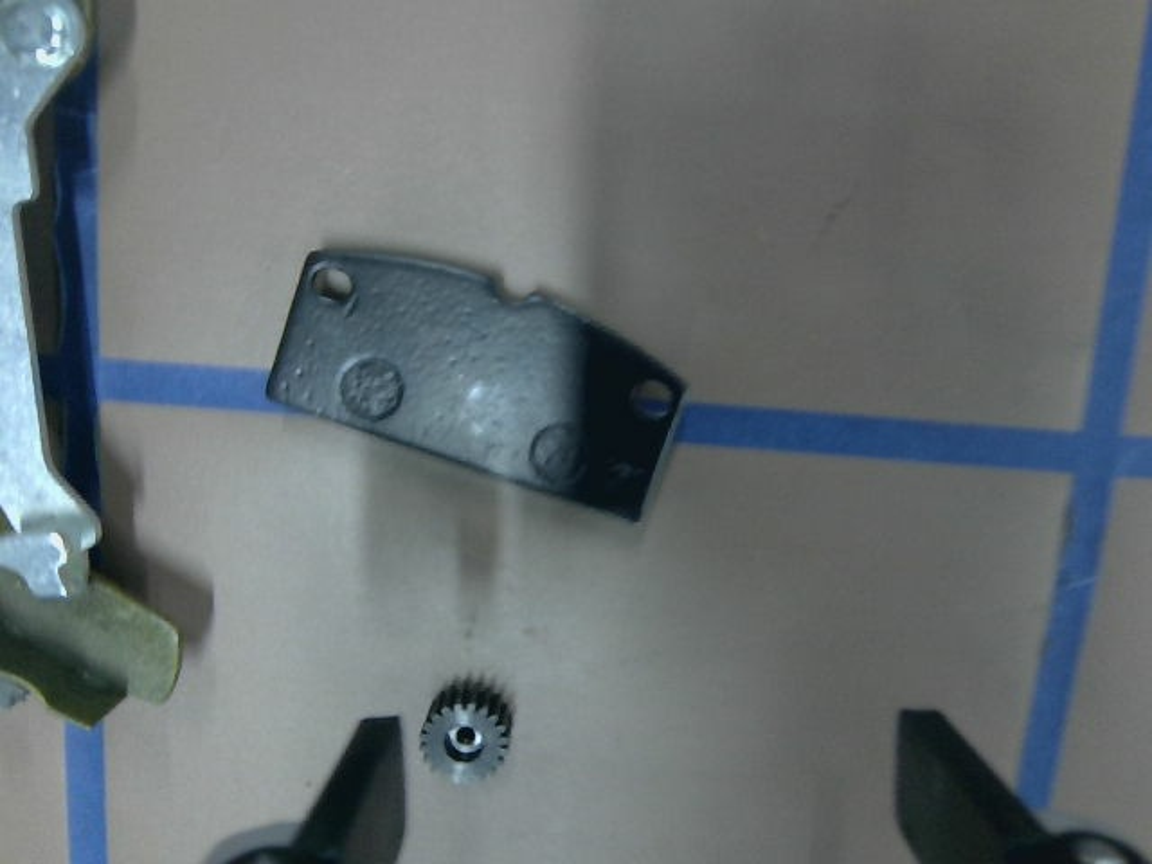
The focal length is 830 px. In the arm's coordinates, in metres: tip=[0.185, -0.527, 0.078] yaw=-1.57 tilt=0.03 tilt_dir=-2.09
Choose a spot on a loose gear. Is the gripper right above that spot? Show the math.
Loose gear: pixel (470, 731)
Where the gripper would land: (626, 640)
Error right in the picture ≈ -0.039 m
Error up in the picture ≈ -0.023 m
Picture right, in the arm's axes = (cos(yaw), sin(yaw)) = (cos(-1.57), sin(-1.57)) = (0.001, -1.000)
Picture up, in the arm's axes = (-sin(yaw), cos(yaw)) = (1.000, 0.001)
Move = error right × picture right + error up × picture up = -0.039 × (0.001, -1.000) + (-0.023) × (1.000, 0.001) = (-0.023, 0.039) m
Target = tip + move = (0.185, -0.527) + (-0.023, 0.039) = (0.162, -0.488) m
Distance to move = √((-0.023)² + 0.039²) = 0.045 m
Lined up (within 0.02 m)? 0.045 ≥ 0.02, so no
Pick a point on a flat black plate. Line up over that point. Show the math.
Flat black plate: pixel (477, 382)
Where the gripper would land: (626, 640)
Error right in the picture ≈ -0.033 m
Error up in the picture ≈ 0.066 m
Picture right, in the arm's axes = (cos(yaw), sin(yaw)) = (cos(-1.57), sin(-1.57)) = (0.001, -1.000)
Picture up, in the arm's axes = (-sin(yaw), cos(yaw)) = (1.000, 0.001)
Move = error right × picture right + error up × picture up = -0.033 × (0.001, -1.000) + 0.066 × (1.000, 0.001) = (0.066, 0.033) m
Target = tip + move = (0.185, -0.527) + (0.066, 0.033) = (0.251, -0.494) m
Distance to move = √(0.066² + 0.033²) = 0.074 m
Lined up already (within 0.02 m)? 0.074 ≥ 0.02, so no
